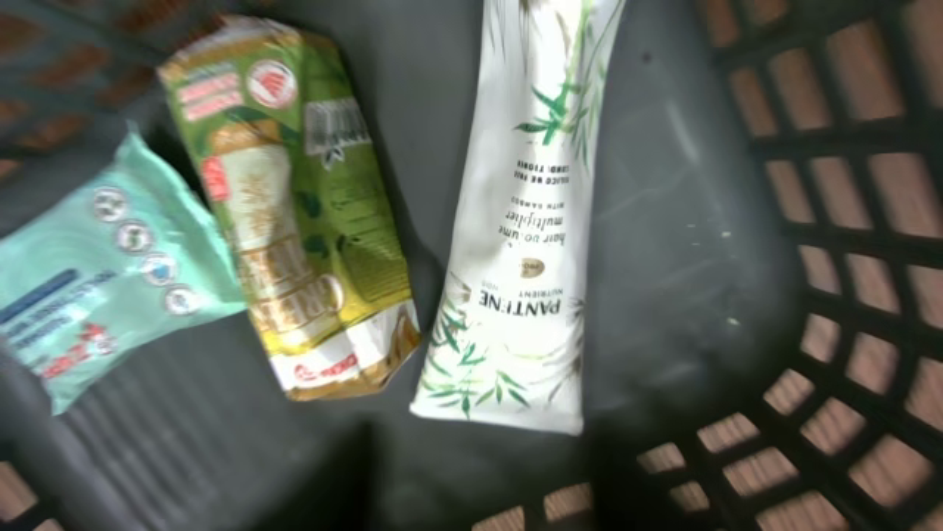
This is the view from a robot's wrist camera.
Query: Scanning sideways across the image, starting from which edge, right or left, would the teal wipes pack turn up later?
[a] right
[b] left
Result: [a] right
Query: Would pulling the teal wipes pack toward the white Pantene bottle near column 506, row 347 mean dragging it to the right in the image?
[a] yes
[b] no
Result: [a] yes
